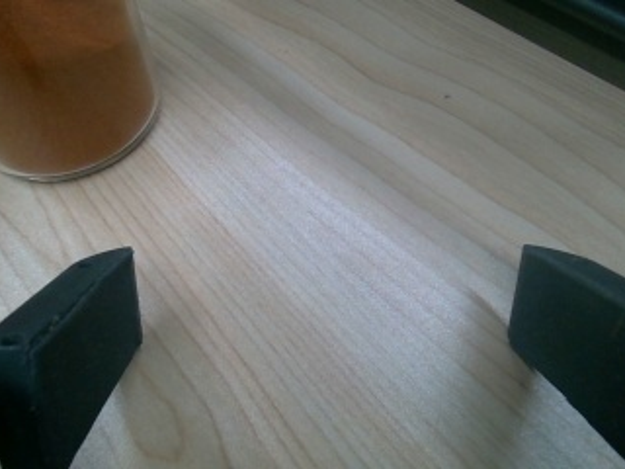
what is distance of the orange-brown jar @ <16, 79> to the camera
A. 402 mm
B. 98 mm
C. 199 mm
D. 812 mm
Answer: B.
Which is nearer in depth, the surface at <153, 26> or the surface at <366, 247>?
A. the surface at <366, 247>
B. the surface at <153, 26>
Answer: A.
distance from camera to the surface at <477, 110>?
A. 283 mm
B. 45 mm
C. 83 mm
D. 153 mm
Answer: D.
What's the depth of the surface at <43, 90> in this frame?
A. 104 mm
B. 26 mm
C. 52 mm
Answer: A.
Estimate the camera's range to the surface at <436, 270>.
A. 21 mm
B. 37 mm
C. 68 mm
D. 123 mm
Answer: D.
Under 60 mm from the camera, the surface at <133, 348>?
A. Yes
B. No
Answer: B.
